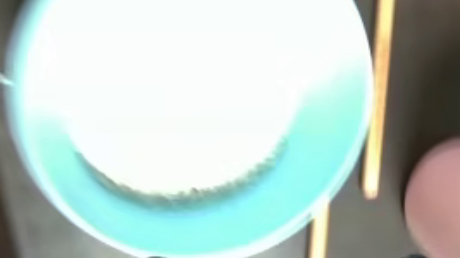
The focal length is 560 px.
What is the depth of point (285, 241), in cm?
26.0
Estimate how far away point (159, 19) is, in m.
0.209
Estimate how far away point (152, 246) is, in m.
0.197
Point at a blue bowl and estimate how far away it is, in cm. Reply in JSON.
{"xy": [212, 231], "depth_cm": 21.2}
